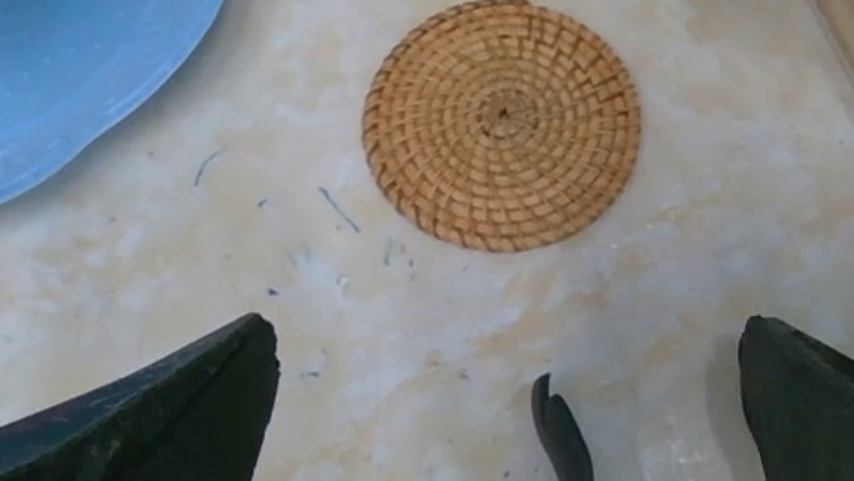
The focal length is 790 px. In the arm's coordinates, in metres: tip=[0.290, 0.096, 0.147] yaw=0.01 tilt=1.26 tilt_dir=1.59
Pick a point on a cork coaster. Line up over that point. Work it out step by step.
Cork coaster: pixel (503, 100)
Where the gripper would land: (522, 427)
Gap right in the image ≈ -0.009 m
Gap up in the image ≈ 0.123 m
Image right, in the arm's axes = (cos(yaw), sin(yaw)) = (cos(0.01), sin(0.01)) = (1.000, 0.010)
Image up, in the arm's axes = (-sin(yaw), cos(yaw)) = (-0.010, 1.000)
Move = gap right * image right + gap up * image up = -0.009 * (1.000, 0.010) + 0.123 * (-0.010, 1.000) = (-0.010, 0.123) m
Goal = tip + move = (0.290, 0.096) + (-0.010, 0.123) = (0.280, 0.219) m
Length of the move = sqrt((-0.010)^2 + 0.123^2) = 0.123 m
Already lined up (within 0.02 m)? 0.123 >= 0.02, so no
